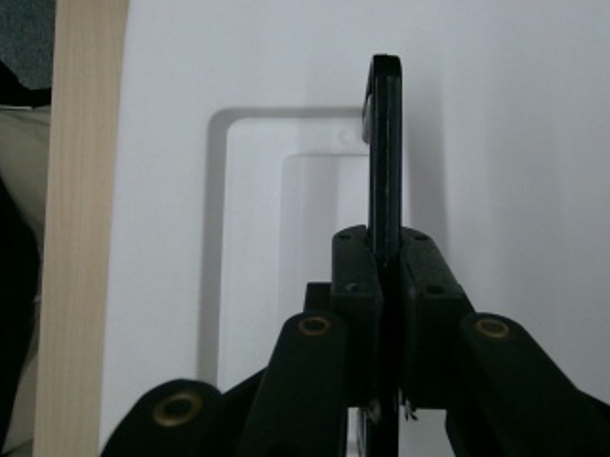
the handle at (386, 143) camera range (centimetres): 8.4
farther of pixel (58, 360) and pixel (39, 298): pixel (39, 298)
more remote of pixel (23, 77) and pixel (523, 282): pixel (23, 77)
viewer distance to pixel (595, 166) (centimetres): 11.7
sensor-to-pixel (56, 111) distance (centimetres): 35.5
